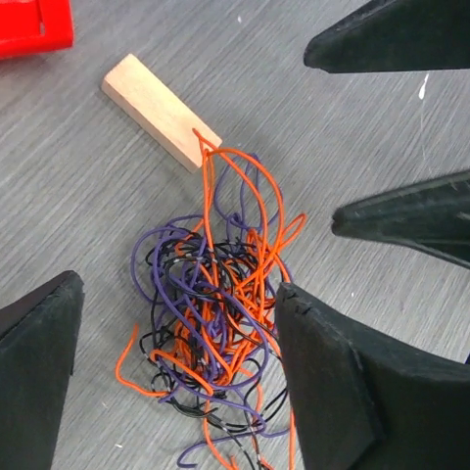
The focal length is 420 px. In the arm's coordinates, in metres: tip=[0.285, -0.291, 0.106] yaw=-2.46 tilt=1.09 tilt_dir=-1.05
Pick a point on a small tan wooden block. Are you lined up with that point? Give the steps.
Small tan wooden block: at (135, 88)
Where the gripper would land if lowered straight down: (129, 299)
Gap right in the picture ~ -0.002 m
Gap up in the picture ~ 0.119 m
Picture right, in the arm's axes = (cos(yaw), sin(yaw)) = (cos(-2.46), sin(-2.46)) = (-0.777, -0.630)
Picture up, in the arm's axes = (-sin(yaw), cos(yaw)) = (0.630, -0.777)
Move = gap right * picture right + gap up * picture up = -0.002 * (-0.777, -0.630) + 0.119 * (0.630, -0.777) = (0.077, -0.091) m
New position = tip + move = (0.285, -0.291) + (0.077, -0.091) = (0.362, -0.382) m
Length of the move = sqrt(0.077**2 + (-0.091)**2) = 0.119 m
Lined up (within 0.02 m)? 0.119 >= 0.02, so no
